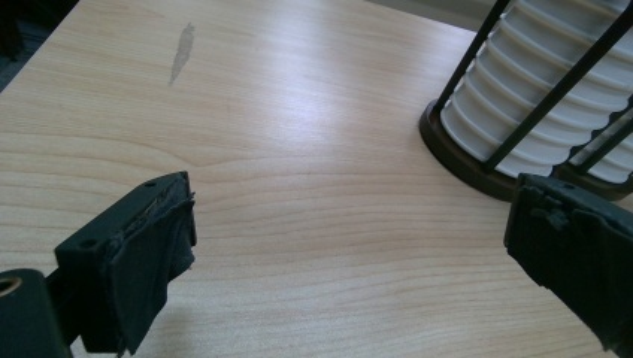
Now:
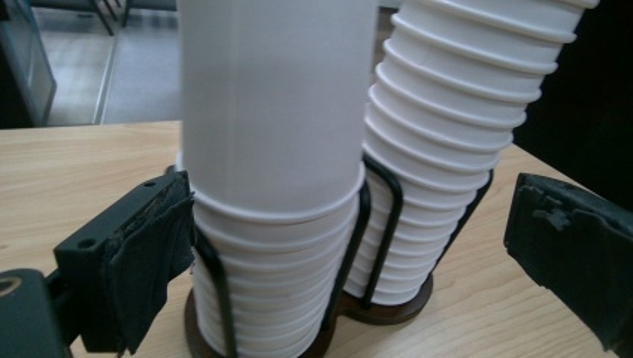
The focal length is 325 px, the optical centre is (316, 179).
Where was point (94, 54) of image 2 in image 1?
out of view
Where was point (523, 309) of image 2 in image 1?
out of view
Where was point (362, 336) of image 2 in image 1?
hidden
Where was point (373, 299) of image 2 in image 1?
[591, 170]
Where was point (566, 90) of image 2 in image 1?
out of view
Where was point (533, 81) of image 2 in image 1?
out of view
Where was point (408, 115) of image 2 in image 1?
out of view
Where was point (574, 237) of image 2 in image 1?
on the gripper
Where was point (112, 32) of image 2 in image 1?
out of view
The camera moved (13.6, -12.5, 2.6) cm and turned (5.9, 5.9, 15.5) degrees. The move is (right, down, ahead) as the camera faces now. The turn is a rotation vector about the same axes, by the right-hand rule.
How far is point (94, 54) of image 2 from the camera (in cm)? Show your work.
Same point in image 1: out of view, so can't triangulate
Depth ≈ 234.6 cm
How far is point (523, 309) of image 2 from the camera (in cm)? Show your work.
Same point in image 1: out of view, so can't triangulate
Depth ≈ 27.9 cm
